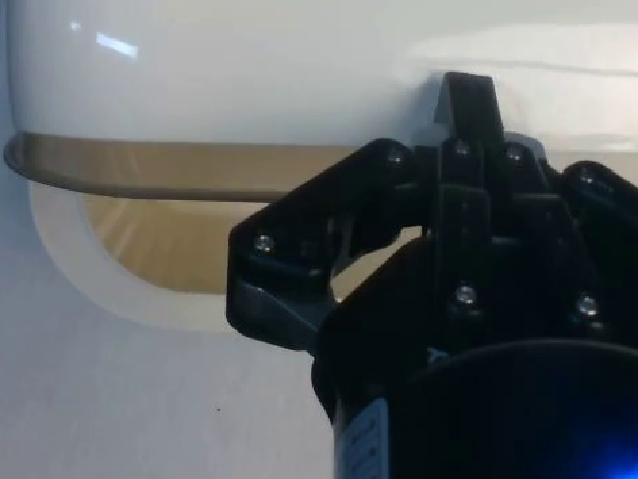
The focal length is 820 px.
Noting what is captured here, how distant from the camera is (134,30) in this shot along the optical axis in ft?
0.810

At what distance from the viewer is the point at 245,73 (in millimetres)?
255

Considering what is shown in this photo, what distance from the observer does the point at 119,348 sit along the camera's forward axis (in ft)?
1.875

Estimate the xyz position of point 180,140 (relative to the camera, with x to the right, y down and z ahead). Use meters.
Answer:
(-0.043, -0.031, 0.258)

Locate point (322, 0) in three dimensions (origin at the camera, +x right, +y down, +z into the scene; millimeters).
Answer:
(1, -74, 255)

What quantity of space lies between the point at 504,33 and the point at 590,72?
32 millimetres

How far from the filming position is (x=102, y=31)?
24.8 cm

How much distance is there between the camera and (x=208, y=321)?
0.411 meters

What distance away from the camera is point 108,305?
0.406m

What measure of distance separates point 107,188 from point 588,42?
0.160 meters

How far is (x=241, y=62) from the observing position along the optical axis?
0.835 feet

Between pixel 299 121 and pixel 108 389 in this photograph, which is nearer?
pixel 299 121

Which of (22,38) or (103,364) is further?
(103,364)

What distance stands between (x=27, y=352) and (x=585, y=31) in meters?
0.443

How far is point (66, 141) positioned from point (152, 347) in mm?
327

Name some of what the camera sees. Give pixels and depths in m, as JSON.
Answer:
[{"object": "box", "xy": [164, 237], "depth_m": 0.485}]

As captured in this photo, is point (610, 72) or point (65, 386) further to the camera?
point (65, 386)

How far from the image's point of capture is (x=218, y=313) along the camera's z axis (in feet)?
1.343
